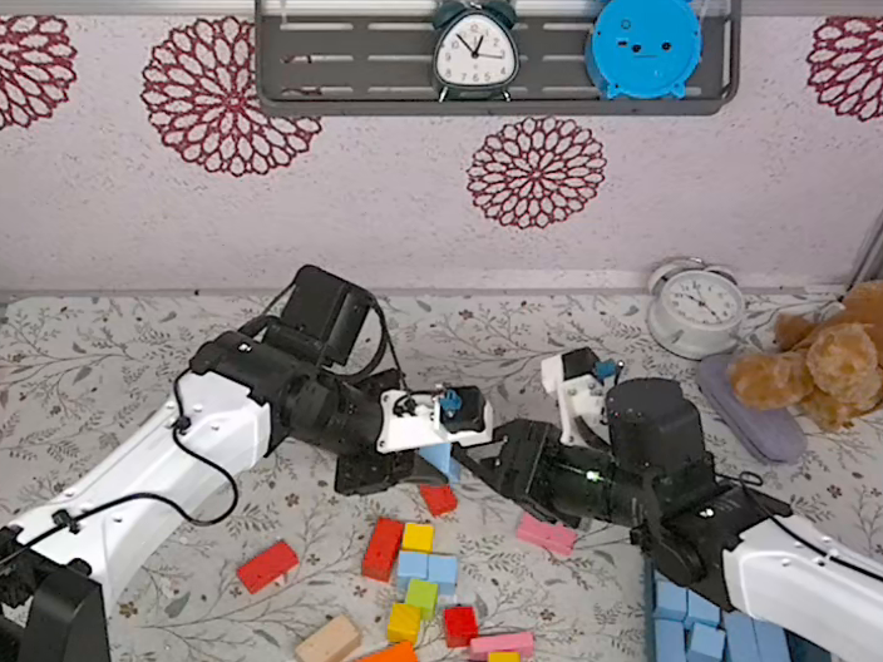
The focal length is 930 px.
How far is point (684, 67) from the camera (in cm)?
91.6
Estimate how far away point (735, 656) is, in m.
0.907
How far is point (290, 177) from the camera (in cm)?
114.4
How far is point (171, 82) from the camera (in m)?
1.043
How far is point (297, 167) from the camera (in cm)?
113.9
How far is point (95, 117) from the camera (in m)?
1.075
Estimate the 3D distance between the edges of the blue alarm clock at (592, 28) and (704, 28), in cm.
10.8
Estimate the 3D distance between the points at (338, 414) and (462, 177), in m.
0.531
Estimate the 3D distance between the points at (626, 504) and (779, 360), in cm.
44.2
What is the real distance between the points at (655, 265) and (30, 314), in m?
0.821
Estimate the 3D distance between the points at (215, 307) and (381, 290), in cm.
22.3
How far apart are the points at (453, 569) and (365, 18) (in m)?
0.571
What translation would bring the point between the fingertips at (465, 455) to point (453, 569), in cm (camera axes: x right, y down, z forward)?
-0.3, 12.5, 10.7
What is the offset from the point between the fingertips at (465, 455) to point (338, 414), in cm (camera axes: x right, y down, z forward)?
-11.2, -4.1, -11.8
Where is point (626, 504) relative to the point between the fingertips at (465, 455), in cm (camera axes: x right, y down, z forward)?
11.1, 2.8, -12.9
